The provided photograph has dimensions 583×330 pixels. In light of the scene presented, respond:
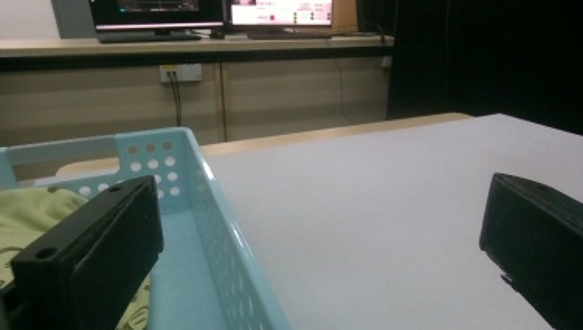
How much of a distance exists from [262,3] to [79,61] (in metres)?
1.05

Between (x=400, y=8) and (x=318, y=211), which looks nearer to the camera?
(x=318, y=211)

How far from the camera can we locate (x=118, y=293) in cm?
7.0

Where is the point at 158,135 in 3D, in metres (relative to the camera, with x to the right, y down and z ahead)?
(-0.122, -0.027, 0.306)

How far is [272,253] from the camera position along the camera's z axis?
280 mm

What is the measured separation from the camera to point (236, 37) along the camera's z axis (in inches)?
66.13

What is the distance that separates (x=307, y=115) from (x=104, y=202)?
1689mm

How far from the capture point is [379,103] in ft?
6.11

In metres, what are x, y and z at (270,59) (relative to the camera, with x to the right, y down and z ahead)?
(-0.075, -0.374, 1.191)

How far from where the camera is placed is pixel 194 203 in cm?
30.4

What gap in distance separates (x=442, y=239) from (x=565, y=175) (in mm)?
248

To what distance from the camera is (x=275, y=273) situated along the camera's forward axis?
0.844 feet

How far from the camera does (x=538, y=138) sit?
1.784 feet

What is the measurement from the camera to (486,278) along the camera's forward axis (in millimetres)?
256

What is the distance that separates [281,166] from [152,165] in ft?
0.56

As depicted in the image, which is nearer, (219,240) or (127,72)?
(219,240)

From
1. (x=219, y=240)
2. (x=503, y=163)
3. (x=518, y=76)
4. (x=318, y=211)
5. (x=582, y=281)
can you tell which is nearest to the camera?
(x=582, y=281)
